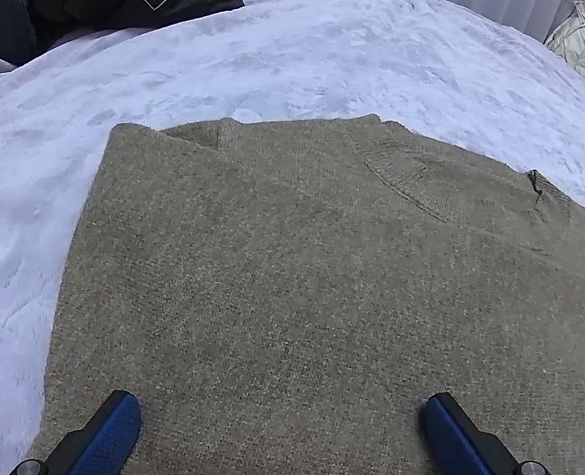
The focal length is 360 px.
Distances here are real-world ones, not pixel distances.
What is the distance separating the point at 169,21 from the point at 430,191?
411 millimetres

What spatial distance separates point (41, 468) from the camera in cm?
5.3

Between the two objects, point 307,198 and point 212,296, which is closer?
point 212,296

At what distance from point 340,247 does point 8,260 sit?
15.1cm

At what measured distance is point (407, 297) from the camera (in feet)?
0.419

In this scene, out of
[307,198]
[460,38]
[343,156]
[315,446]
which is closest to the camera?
[315,446]

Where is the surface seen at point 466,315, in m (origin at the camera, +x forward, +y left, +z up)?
(0.126, -0.069, -0.029)

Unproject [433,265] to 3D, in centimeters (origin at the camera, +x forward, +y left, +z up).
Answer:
(14.0, -5.9, -1.0)

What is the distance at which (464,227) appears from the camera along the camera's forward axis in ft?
0.537

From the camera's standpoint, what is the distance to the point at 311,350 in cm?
10.9

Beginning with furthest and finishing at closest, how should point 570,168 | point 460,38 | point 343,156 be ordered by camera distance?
1. point 460,38
2. point 570,168
3. point 343,156

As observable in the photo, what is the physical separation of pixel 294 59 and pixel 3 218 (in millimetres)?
273

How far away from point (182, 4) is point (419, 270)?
45.4 centimetres

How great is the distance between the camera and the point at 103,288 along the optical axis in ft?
0.368

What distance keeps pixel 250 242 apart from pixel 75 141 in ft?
0.507

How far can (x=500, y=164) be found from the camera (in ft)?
0.756

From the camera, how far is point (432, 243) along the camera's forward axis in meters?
0.149

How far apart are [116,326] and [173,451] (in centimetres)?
4.5

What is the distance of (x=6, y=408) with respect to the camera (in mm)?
84

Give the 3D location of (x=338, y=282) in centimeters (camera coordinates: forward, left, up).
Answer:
(12.8, -1.7, -1.6)

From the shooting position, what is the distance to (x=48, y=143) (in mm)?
193

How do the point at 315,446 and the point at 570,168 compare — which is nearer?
the point at 315,446
